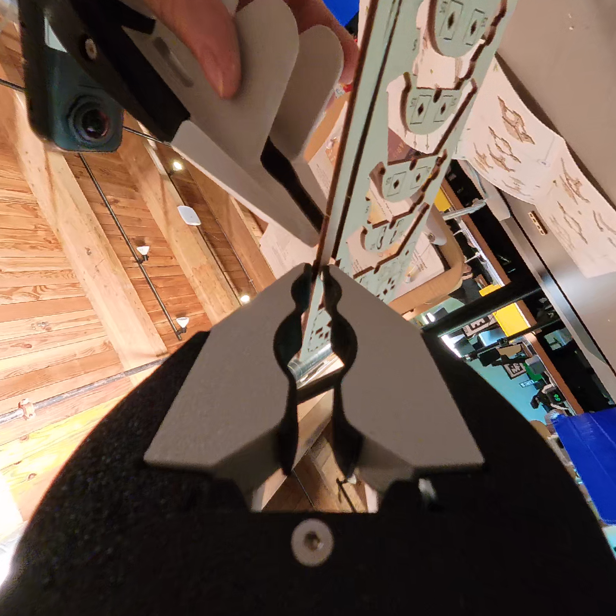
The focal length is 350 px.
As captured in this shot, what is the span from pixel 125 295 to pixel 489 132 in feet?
9.828

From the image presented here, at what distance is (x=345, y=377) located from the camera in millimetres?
82

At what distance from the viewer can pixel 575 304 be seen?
0.446 meters

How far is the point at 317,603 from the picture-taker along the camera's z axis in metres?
0.045

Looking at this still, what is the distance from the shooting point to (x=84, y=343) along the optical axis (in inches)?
108.92

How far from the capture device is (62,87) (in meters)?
0.175

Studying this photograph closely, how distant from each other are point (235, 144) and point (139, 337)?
3.005m

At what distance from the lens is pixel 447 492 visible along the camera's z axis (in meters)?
0.060

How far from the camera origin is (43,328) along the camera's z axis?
2581 mm

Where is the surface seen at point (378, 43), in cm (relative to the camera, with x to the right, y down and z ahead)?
(2.2, -8.0, 10.3)

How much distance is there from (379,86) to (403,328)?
79 mm

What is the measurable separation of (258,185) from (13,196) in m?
3.777

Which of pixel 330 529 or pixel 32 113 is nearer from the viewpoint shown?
pixel 330 529

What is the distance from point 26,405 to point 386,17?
2279mm

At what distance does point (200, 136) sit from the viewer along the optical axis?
125 millimetres

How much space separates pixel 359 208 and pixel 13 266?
3338mm

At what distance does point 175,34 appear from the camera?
4.64 inches

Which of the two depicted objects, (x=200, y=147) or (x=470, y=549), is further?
(x=200, y=147)

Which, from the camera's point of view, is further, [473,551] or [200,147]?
[200,147]

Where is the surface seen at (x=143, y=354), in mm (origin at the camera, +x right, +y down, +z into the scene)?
(-1309, 359, 2811)

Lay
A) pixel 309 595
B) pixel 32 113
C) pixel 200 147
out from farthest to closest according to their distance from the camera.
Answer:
pixel 32 113, pixel 200 147, pixel 309 595

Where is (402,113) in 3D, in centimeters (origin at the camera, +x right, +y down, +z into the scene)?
(3.5, -7.3, 12.7)

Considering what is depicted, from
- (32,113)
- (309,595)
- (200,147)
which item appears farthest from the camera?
(32,113)
